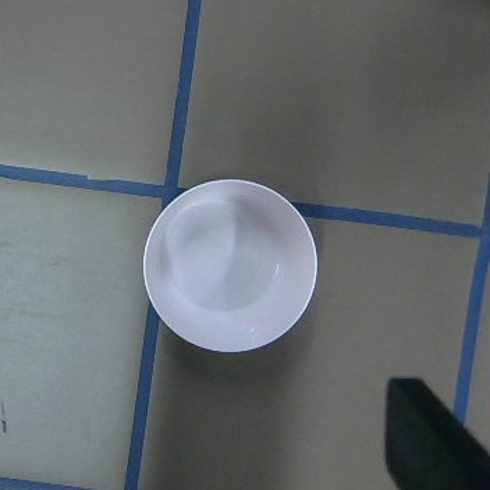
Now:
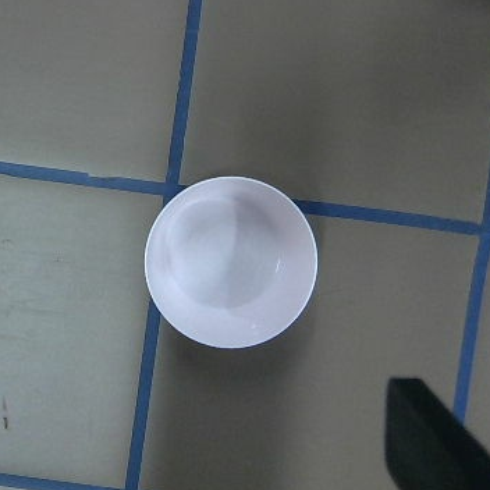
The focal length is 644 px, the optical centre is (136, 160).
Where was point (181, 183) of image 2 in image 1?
[180, 185]
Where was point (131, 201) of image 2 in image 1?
[130, 203]
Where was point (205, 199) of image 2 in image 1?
[203, 202]
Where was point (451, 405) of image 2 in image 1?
[451, 407]
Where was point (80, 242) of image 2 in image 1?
[78, 245]
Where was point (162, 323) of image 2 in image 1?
[160, 327]
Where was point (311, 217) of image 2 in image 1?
[310, 220]
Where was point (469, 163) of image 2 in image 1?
[469, 166]
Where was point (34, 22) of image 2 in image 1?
[32, 24]
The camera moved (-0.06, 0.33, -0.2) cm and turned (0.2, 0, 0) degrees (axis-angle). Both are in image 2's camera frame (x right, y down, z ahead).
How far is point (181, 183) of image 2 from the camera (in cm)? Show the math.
Same point in image 1: (180, 185)
Lens distortion: small
Without the rotation = (180, 185) rotated by (-0.2, 0, 0) degrees = (180, 187)
Parallax in y = 187 - 183 = 4 px, too small to triangulate
Estimated depth ≈ 49.0 cm
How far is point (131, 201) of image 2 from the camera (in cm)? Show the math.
Same point in image 1: (130, 203)
Lens distortion: small
Without the rotation = (130, 203) rotated by (-0.2, 0, 0) degrees = (130, 205)
Parallax in y = 205 - 201 = 4 px, too small to triangulate
Estimated depth ≈ 49.1 cm
